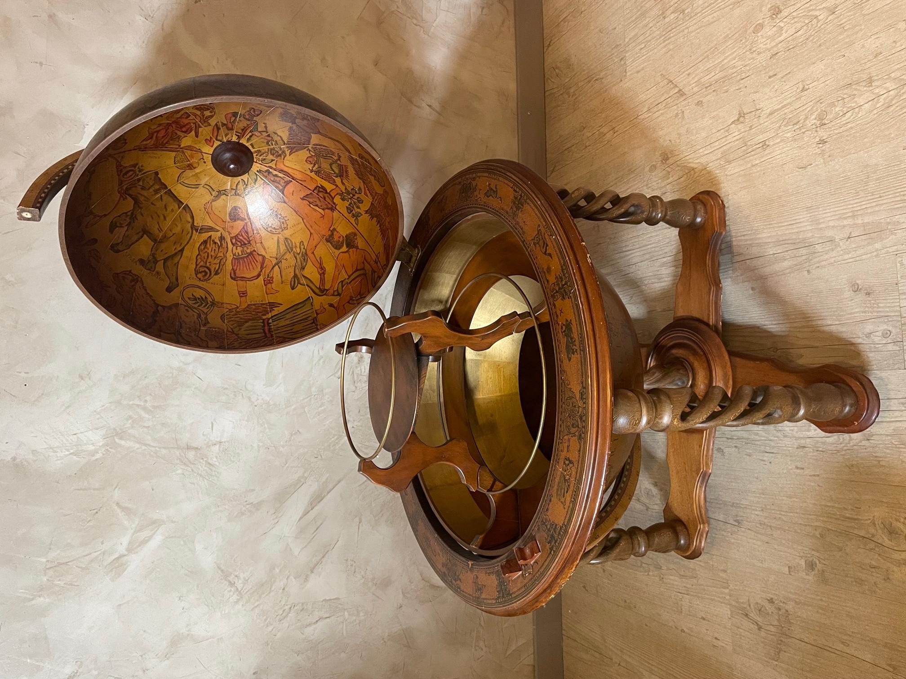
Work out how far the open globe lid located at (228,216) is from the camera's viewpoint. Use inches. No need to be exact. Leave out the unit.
42
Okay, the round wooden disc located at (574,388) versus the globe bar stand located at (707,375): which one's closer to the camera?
round wooden disc
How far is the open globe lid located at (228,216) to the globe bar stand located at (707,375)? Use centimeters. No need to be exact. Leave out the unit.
66
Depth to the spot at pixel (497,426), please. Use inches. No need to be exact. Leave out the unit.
43
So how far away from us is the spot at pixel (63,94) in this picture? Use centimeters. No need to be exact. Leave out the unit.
107
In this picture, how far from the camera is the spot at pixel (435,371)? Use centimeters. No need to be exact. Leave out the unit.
108
